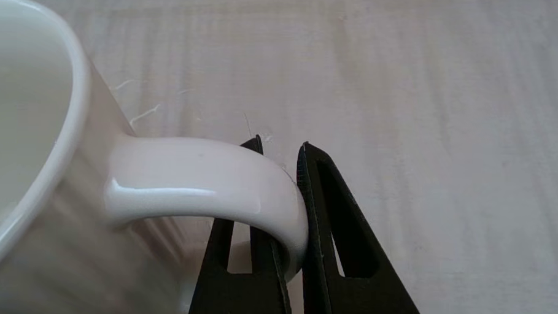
Q1. farther from camera: the spot at pixel (519,260) or the spot at pixel (317,86)?
A1. The spot at pixel (317,86).

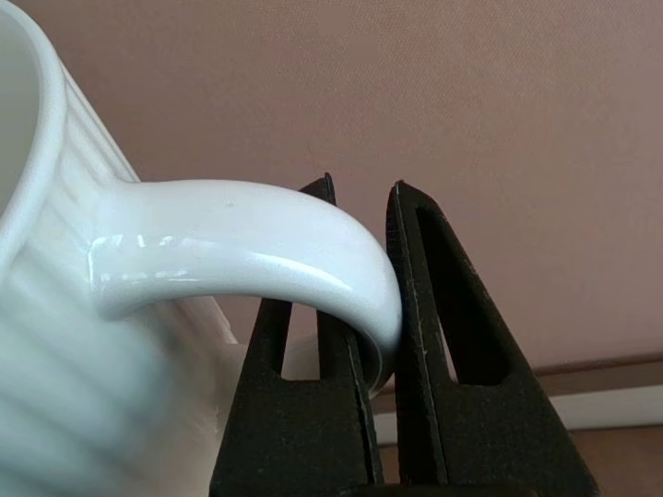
Q2. farther from camera: the spot at pixel (571,134) or the spot at pixel (484,447)?
A2. The spot at pixel (571,134).

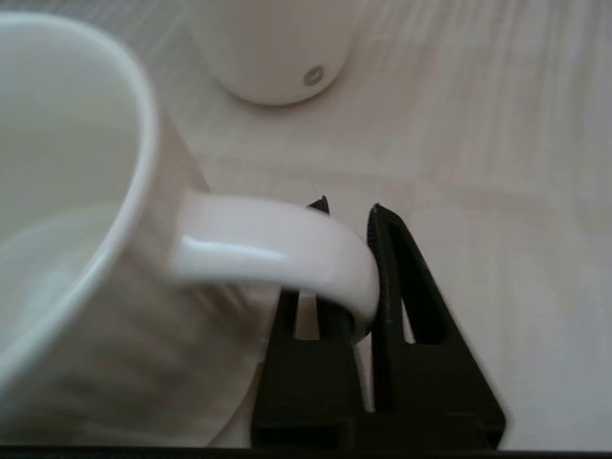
Q3. farther from camera: the spot at pixel (536,184) or the spot at pixel (393,367)?
A3. The spot at pixel (536,184).

